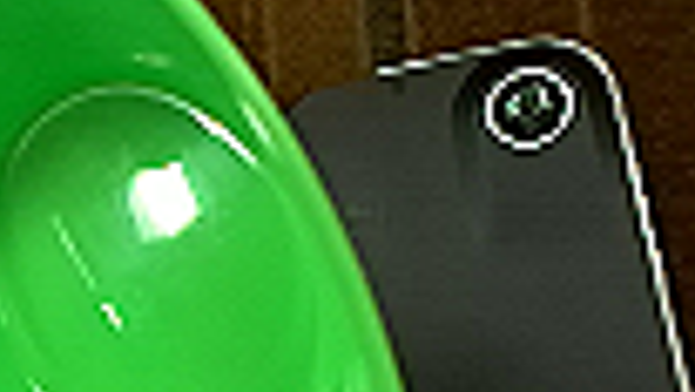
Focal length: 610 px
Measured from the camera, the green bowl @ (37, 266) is 17.3 cm away.
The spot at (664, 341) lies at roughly 41.4 cm from the camera.
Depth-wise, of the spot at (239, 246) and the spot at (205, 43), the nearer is the spot at (205, 43).
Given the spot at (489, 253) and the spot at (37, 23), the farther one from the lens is the spot at (489, 253).
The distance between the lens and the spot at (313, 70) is 76.6 cm.
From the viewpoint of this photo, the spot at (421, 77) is 45.5 cm away.
